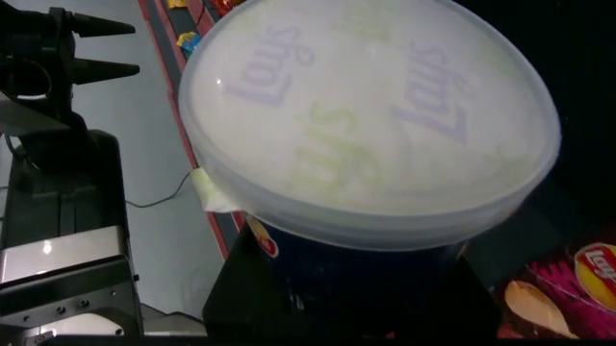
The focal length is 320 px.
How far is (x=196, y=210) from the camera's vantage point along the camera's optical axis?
4.226 ft

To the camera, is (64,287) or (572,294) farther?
(64,287)

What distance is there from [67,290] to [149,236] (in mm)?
877

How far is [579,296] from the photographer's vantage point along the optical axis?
22.6 cm

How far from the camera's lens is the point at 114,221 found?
1.487 ft

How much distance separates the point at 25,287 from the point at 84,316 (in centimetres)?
7.7

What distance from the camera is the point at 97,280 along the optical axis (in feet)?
1.34

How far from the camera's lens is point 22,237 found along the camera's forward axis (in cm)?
41.1

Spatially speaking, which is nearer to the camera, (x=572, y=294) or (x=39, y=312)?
(x=572, y=294)

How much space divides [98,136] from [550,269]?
1.977ft

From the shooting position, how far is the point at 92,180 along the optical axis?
1.567 ft

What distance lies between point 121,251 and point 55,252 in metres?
0.08

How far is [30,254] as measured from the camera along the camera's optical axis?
1.316ft

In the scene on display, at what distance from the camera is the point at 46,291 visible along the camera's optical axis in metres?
0.39

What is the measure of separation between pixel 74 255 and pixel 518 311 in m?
0.50

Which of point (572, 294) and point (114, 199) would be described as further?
point (114, 199)

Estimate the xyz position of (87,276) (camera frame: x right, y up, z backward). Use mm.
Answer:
(-284, -135, -406)

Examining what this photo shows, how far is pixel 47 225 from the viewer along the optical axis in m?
0.43

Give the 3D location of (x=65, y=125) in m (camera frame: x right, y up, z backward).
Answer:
(-0.323, 0.062, -0.422)

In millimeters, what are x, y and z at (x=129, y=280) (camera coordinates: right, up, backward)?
(-237, -145, -420)

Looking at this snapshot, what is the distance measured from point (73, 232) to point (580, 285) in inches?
21.76
